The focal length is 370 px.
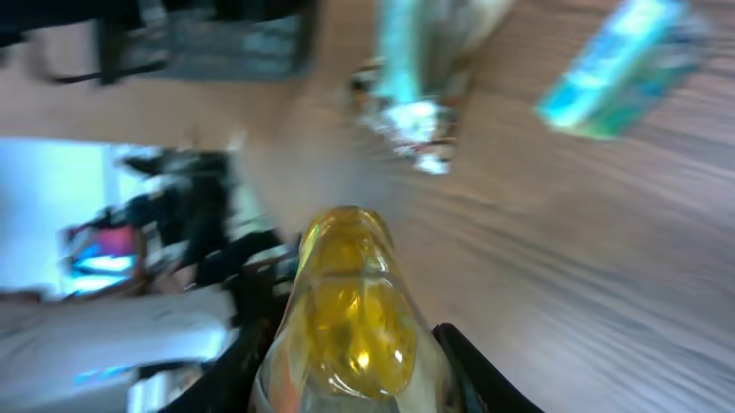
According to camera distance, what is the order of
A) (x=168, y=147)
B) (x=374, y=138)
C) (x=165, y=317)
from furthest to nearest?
(x=168, y=147), (x=374, y=138), (x=165, y=317)

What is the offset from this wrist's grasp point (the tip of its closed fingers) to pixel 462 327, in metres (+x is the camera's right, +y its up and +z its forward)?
(0.092, -0.080, 0.252)

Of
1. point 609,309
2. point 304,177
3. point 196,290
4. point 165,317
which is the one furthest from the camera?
point 304,177

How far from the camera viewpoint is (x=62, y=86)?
689mm

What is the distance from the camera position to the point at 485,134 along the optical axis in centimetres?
31.8

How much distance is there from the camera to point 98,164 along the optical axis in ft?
10.62

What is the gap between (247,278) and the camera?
16.93 inches

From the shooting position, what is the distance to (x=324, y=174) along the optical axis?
558 millimetres

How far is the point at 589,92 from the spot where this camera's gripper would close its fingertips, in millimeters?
185

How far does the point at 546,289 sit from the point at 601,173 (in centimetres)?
9.3

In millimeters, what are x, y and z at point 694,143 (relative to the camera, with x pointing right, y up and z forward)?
(182, 33, 203)

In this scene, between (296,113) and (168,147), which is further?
(168,147)

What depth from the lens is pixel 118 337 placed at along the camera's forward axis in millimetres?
332

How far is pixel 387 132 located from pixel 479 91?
0.10 m

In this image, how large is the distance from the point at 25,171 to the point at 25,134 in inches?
124.08

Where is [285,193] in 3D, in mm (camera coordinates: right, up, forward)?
(-145, 21, 688)

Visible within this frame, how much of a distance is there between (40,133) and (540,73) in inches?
33.67

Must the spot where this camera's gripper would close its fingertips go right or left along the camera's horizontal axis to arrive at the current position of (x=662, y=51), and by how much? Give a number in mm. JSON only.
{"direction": "right", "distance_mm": 146}

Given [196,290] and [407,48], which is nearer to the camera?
[407,48]

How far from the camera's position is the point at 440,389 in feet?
0.25

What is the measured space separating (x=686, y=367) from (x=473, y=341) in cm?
15.4

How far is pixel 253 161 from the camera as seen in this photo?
0.83 metres

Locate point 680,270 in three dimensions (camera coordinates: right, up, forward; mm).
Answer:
(181, -38, 211)

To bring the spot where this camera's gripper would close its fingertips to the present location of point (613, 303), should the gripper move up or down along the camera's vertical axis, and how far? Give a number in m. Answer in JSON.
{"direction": "down", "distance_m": 0.029}

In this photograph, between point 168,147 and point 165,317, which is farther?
point 168,147

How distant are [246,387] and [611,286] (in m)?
0.25

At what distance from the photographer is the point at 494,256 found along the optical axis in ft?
1.03
